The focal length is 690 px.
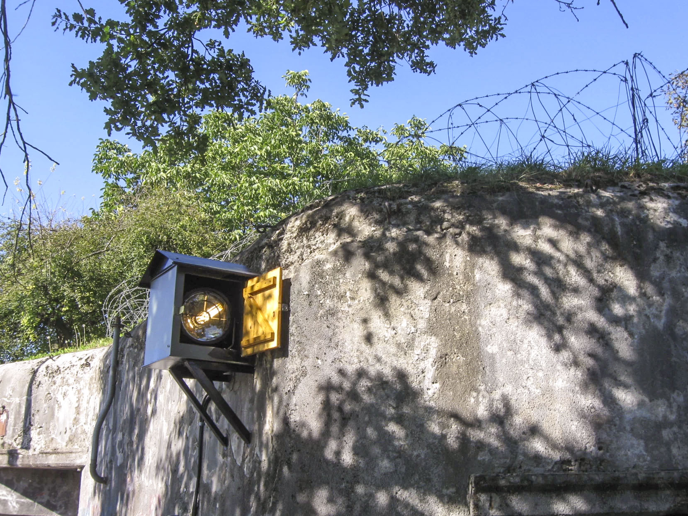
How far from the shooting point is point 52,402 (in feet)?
26.5

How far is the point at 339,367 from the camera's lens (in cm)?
356

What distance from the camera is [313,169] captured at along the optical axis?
15.8m

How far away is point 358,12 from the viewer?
22.7 feet

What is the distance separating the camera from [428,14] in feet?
23.1

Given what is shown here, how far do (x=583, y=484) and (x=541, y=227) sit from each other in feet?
4.30

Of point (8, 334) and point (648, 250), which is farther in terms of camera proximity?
point (8, 334)

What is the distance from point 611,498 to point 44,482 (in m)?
7.47

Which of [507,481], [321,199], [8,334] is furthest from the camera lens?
[8,334]

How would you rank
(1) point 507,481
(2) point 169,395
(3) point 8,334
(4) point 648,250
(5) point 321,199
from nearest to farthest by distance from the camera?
(1) point 507,481
(4) point 648,250
(5) point 321,199
(2) point 169,395
(3) point 8,334

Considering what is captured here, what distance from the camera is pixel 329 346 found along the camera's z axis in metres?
3.63

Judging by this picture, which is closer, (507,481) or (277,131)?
(507,481)

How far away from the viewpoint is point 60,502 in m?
8.34

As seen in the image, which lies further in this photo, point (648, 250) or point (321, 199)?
point (321, 199)

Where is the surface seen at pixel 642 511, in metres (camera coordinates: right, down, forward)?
(1.32, 1.12, 3.04)

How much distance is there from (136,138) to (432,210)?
301 centimetres

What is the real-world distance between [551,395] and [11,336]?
13.2 m

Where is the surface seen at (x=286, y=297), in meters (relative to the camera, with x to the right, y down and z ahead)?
(-0.32, 0.22, 3.85)

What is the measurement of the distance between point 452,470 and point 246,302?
4.98 ft

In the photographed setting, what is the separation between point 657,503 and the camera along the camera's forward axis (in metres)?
3.04

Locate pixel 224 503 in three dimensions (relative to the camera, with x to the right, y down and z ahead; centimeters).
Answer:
(-68, 140, 391)

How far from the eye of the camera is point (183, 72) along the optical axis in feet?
19.8

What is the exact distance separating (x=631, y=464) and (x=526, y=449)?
489mm
